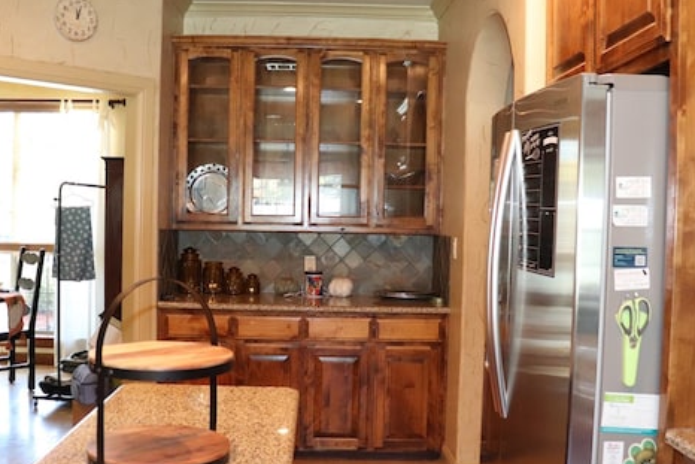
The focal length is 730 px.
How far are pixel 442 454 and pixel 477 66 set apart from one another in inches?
85.3

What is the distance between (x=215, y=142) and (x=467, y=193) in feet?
5.19

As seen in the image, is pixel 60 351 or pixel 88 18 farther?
pixel 60 351

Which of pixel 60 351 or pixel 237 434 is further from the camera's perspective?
pixel 60 351

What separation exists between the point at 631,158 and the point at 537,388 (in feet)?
2.14

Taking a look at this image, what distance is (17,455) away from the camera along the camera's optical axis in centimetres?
408

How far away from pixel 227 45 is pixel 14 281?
3401 mm

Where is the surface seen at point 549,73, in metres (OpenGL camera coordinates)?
(0.68, 0.54, -2.52)

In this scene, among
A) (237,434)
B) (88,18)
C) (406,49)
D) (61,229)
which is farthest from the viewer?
(61,229)

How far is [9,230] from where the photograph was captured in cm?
640

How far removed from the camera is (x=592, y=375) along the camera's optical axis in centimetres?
177

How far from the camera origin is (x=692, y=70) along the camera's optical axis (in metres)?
1.70

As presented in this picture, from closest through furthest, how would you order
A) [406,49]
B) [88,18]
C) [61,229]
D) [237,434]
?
[237,434]
[88,18]
[406,49]
[61,229]

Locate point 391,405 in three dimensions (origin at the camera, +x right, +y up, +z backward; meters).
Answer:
(0.25, -0.98, -4.13)

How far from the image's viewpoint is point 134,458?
4.74 ft

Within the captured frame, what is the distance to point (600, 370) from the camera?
1762mm

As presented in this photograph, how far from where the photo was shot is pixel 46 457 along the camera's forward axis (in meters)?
1.54

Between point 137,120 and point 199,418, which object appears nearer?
point 199,418

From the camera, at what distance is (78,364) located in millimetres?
5175

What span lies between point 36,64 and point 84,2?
43 centimetres

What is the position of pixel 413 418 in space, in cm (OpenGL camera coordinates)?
(37, -105, -415)

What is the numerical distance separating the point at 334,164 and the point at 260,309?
3.36 ft

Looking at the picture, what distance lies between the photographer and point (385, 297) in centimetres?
451
